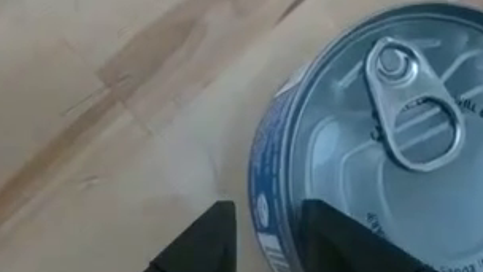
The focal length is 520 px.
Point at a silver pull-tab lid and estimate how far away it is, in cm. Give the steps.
Position in the image: (404, 83)
Endpoints: (378, 41), (441, 166)
Size in the image = √((441 − 378)² + (166 − 41)²) = 140 px
Real size ≈ 3.3 cm
Distance = focal length × real size ÷ size in the image = 520 × 3.3 ÷ 140 = 12.3 cm
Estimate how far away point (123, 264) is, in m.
0.131
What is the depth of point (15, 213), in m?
0.127
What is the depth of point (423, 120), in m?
0.122
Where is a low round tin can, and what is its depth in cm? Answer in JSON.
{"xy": [429, 131], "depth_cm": 12.2}
